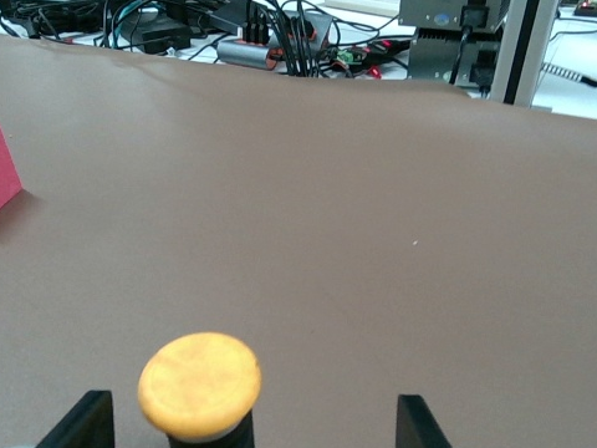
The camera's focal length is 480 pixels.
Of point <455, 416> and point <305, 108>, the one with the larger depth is point <305, 108>.
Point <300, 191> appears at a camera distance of 15.4 inches.
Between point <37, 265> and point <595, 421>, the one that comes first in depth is point <595, 421>.
